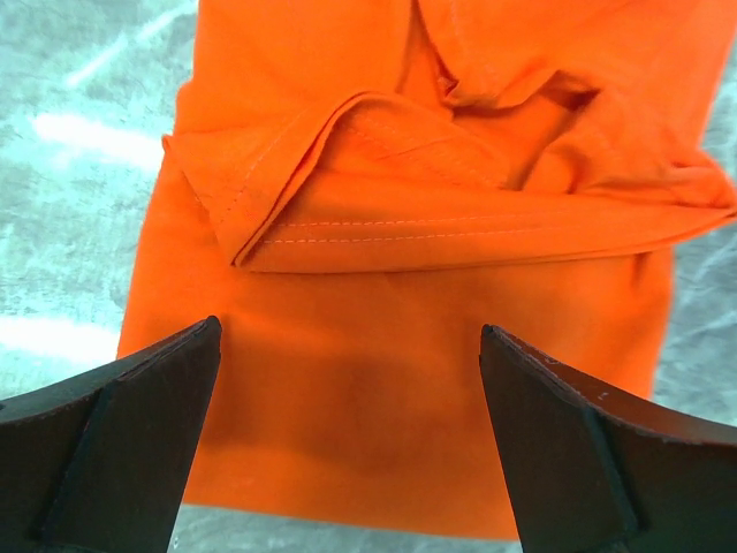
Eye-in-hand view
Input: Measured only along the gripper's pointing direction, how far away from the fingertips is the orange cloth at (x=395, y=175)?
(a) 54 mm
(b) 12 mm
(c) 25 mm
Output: (a) 54 mm
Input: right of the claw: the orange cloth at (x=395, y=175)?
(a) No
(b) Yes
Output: (b) Yes
